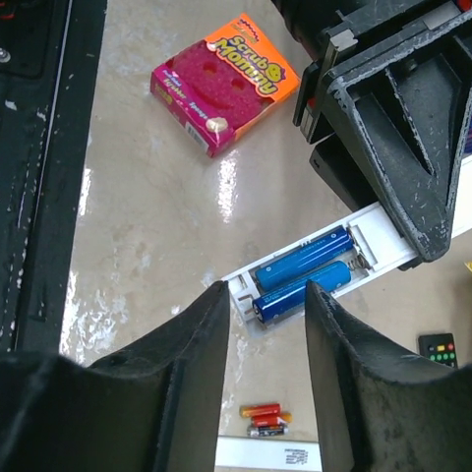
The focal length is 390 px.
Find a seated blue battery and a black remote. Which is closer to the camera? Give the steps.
Seated blue battery: at (320, 251), depth ~ 16.2 cm
Black remote: at (436, 346), depth ~ 47.7 cm
Comparison: 16.2 < 47.7
Closer: seated blue battery
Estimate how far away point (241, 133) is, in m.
0.435
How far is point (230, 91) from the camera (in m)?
0.422
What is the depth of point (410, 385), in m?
0.043
